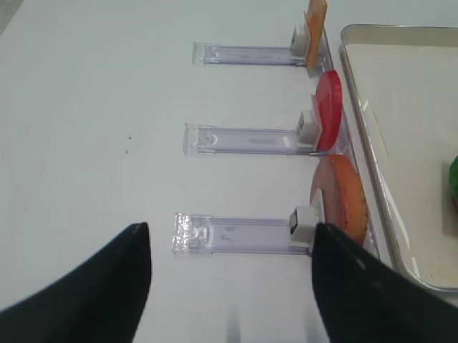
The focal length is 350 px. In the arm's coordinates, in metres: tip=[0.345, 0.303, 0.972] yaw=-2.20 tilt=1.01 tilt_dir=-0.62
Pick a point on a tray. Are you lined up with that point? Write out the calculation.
Tray: at (401, 69)
Where the gripper would land if lowered vertically: (233, 339)
Error right in the image ~ 0.230 m
Error up in the image ~ 0.323 m
Image right, in the arm's axes = (cos(yaw), sin(yaw)) = (cos(-2.20), sin(-2.20)) = (-0.589, -0.808)
Image up, in the arm's axes = (-sin(yaw), cos(yaw)) = (0.808, -0.589)
Move = error right * image right + error up * image up = 0.230 * (-0.589, -0.808) + 0.323 * (0.808, -0.589) = (0.126, -0.376) m
Target = tip + move = (0.345, 0.303) + (0.126, -0.376) = (0.471, -0.073) m
Length of the move = sqrt(0.126**2 + (-0.376)**2) = 0.397 m
Lined up (within 0.02 m)? 0.397 >= 0.02, so no
